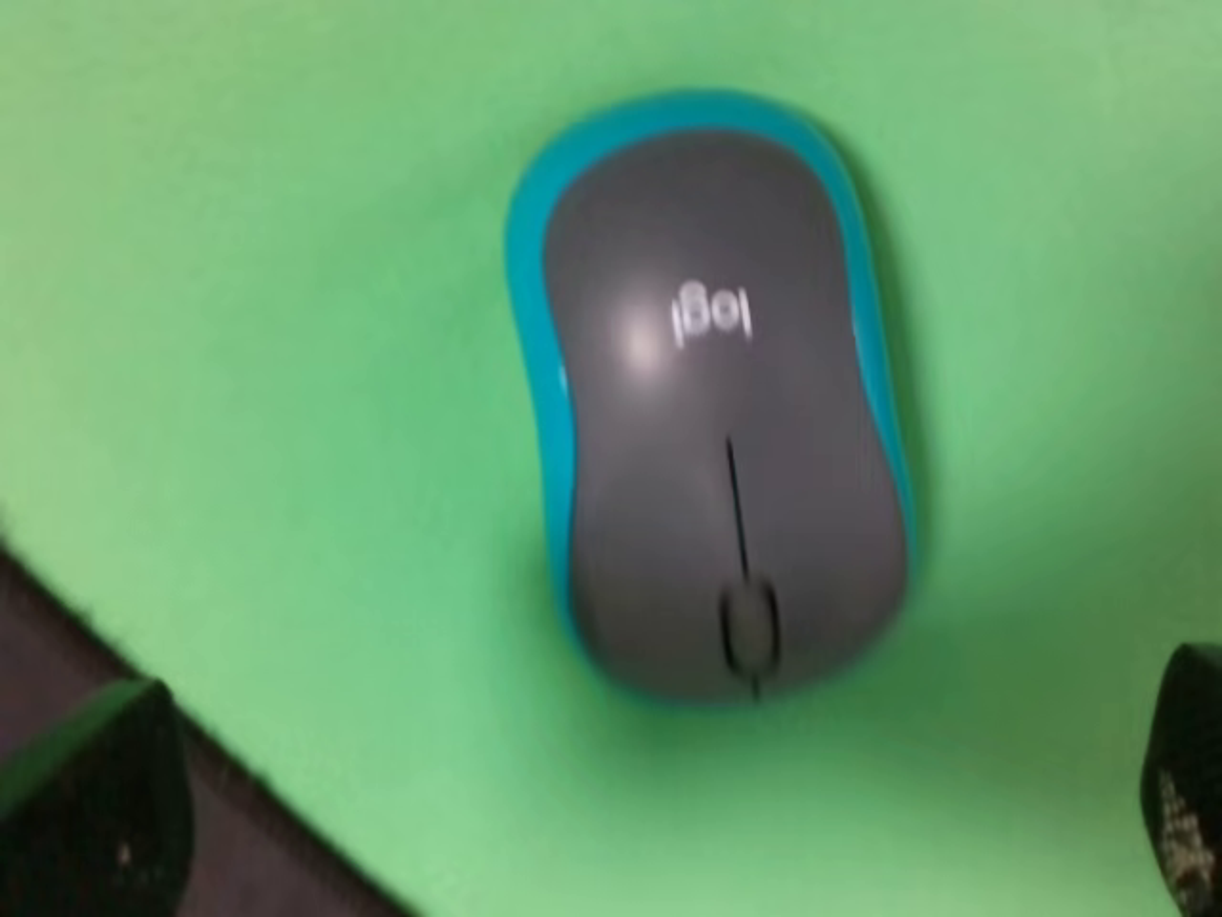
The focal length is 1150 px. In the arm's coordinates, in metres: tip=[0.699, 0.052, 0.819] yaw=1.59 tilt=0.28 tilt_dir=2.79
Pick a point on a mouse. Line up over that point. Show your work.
Mouse: at (728, 421)
Where the gripper would land: (607, 614)
Offset right in the picture ~ 0.017 m
Offset up in the picture ~ 0.031 m
Picture right, in the arm's axes = (cos(yaw), sin(yaw)) = (cos(1.59), sin(1.59)) = (-0.019, 1.000)
Picture up, in the arm's axes = (-sin(yaw), cos(yaw)) = (-1.000, -0.019)
Move = offset right * picture right + offset up * picture up = 0.017 * (-0.019, 1.000) + 0.031 * (-1.000, -0.019) = (-0.031, 0.016) m
New position = tip + move = (0.699, 0.052) + (-0.031, 0.016) = (0.668, 0.068) m
Distance to move = sqrt((-0.031)**2 + 0.016**2) = 0.035 m
Already lined up (within 0.02 m)? 0.035 >= 0.02, so no
